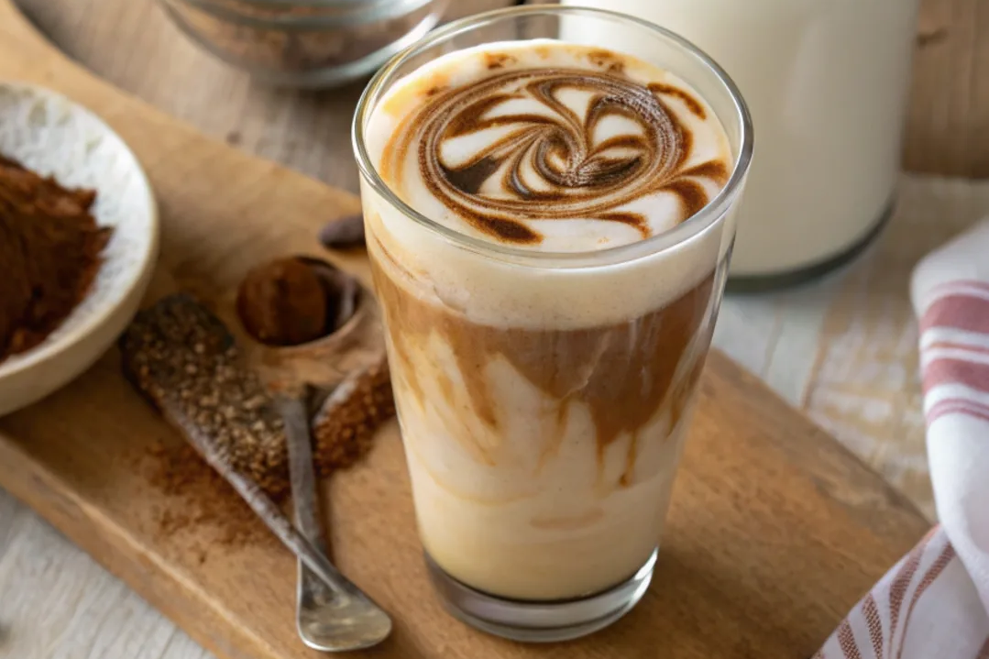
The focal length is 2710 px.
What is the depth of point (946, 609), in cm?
59.2
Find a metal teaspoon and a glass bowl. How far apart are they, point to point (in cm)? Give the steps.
Metal teaspoon: at (311, 587), depth ≈ 61.8 cm
Glass bowl: at (287, 18), depth ≈ 74.6 cm
Gap across the image ≈ 14.1 cm
Depth gap = 74.6 − 61.8 = 12.8 cm
Straight-line distance = √(gap across the image² + depth gap²) = √(14.1² + 12.8²) = 19.0 cm
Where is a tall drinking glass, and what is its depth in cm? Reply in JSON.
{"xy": [545, 298], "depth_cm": 53.9}
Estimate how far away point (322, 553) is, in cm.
62.3
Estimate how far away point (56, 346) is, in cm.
64.3
